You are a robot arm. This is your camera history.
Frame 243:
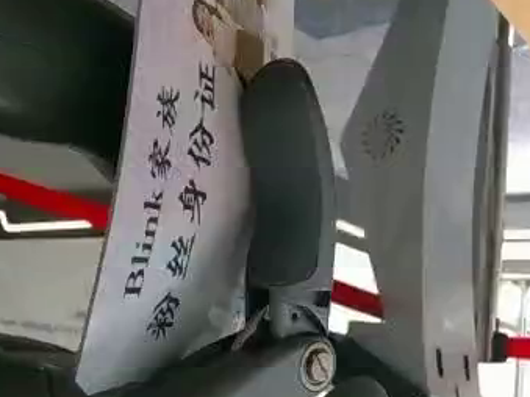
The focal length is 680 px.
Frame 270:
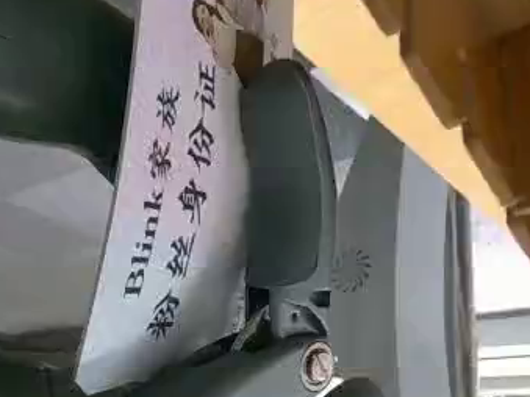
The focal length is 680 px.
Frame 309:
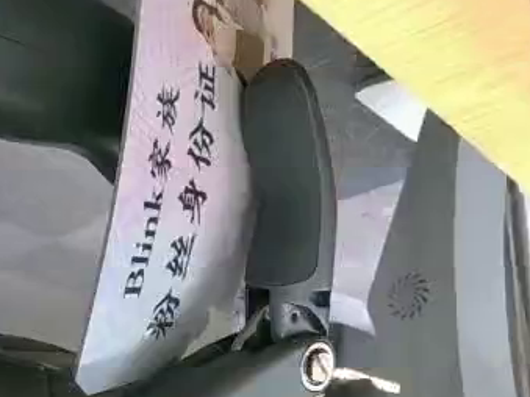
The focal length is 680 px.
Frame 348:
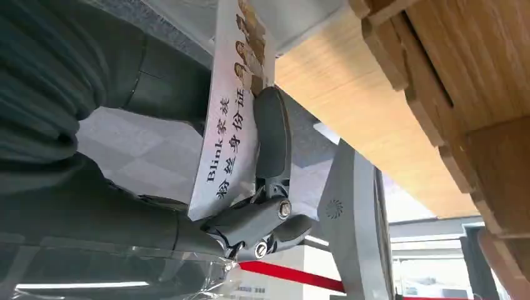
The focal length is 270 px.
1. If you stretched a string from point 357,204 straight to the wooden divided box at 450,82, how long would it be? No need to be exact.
121 cm
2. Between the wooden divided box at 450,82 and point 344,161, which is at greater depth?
point 344,161
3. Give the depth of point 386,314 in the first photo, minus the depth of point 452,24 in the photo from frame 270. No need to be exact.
107 cm
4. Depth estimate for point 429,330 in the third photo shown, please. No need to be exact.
126 cm
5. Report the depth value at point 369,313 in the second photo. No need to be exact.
130 cm
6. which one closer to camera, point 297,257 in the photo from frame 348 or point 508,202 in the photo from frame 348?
point 508,202 in the photo from frame 348
